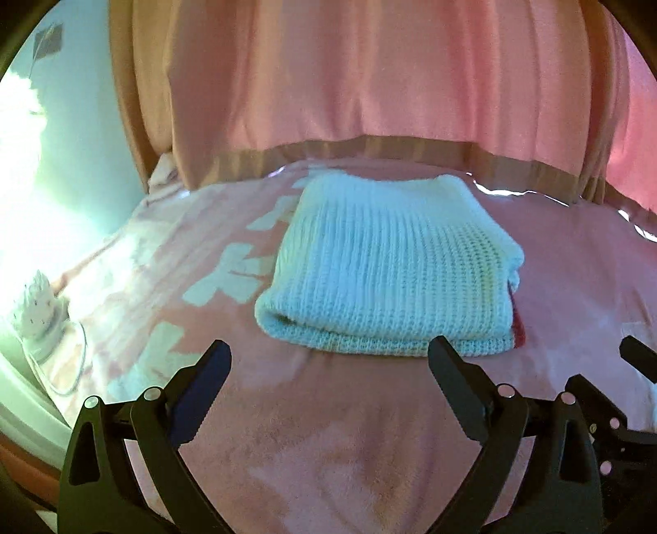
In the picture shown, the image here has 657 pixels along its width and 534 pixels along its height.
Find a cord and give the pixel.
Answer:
[85,348]

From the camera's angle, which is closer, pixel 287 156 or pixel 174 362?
pixel 174 362

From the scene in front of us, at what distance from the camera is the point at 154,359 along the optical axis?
19.6 centimetres

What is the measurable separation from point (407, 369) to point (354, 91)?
464 millimetres

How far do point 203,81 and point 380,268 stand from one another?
50.8cm

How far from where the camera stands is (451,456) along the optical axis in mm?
119

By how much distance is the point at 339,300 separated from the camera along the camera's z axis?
0.17 meters

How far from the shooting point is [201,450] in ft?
0.44

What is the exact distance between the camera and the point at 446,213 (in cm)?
22.9

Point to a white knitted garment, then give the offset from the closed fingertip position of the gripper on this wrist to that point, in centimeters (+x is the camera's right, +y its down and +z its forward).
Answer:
(386, 267), offset (4.2, -3.5, 5.6)

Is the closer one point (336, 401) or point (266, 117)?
point (336, 401)

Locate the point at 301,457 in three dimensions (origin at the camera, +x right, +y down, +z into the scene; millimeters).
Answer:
(-19, 125, 134)

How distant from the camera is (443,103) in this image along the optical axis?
14.60 inches

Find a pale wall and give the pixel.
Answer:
(82, 123)

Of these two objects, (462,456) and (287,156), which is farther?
(287,156)

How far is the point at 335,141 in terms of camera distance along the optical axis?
18.35 inches

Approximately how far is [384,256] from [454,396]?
0.13 meters

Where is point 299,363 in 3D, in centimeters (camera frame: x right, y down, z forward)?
(-2.4, 7.5, 19.1)

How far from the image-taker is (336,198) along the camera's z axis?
0.24 m

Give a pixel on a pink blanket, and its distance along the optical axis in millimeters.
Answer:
(329,431), 146 millimeters

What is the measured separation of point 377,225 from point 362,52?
37.2 centimetres
